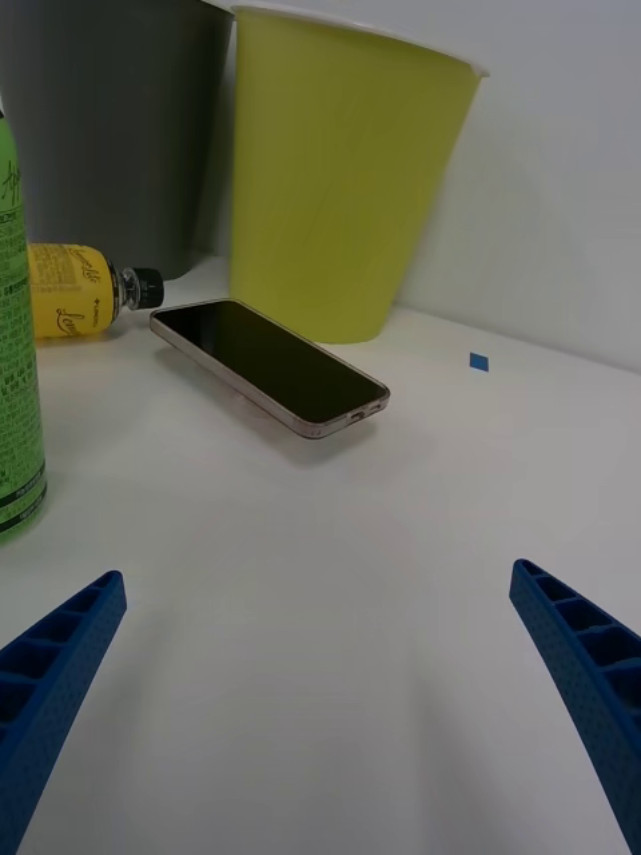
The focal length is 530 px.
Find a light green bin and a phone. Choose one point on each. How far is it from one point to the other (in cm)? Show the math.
Light green bin: pixel (347, 173), depth ≈ 39.3 cm
Phone: pixel (269, 364), depth ≈ 33.5 cm
Gap in the image plane ≈ 16.1 cm
Depth gap = 39.3 − 33.5 = 5.8 cm
Distance = √(gap in the image plane² + depth gap²) = √(16.1² + 5.8²) = 17.1 cm
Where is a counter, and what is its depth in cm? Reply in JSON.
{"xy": [401, 561], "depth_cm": 26.8}
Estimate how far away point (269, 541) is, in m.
0.260
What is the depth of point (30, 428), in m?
0.213
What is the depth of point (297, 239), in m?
0.429
